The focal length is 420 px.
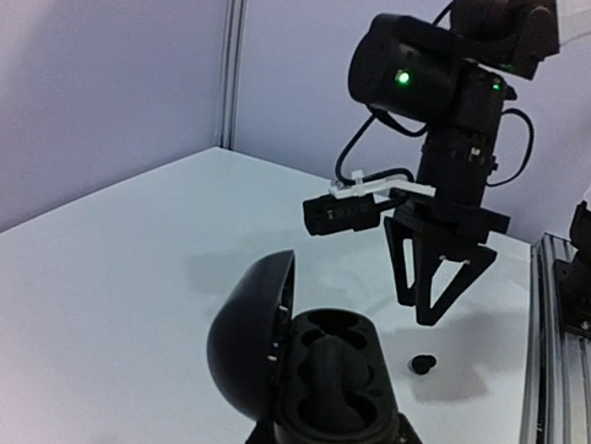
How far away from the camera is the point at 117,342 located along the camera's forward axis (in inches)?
15.13

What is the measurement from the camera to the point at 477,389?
369 mm

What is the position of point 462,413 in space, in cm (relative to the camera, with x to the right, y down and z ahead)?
(15.4, 18.2, 34.0)

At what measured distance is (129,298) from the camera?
0.448 m

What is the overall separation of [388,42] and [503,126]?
1.766ft

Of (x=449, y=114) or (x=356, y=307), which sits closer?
(x=449, y=114)

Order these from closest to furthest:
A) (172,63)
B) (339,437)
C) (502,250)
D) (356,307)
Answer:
(339,437)
(356,307)
(502,250)
(172,63)

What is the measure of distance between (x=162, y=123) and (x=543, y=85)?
72.8 centimetres

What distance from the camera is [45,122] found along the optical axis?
1.820ft

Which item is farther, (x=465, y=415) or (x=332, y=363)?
(x=465, y=415)

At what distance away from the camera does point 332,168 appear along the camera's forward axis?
0.888 metres

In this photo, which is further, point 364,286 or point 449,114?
point 364,286

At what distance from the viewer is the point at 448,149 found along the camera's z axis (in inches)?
11.56

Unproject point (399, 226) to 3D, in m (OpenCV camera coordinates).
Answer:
(0.086, 0.004, 0.338)

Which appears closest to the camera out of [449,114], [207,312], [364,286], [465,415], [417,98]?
[417,98]

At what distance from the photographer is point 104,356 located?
365 mm

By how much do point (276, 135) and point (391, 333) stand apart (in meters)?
0.600

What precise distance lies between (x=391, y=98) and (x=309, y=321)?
0.675ft

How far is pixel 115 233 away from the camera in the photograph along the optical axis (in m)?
0.564

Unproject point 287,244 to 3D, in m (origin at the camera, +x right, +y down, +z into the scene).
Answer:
(-0.011, 0.032, 0.594)

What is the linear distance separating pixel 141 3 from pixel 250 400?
29.29 inches

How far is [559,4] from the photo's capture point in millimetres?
249

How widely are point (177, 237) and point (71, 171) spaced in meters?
0.243
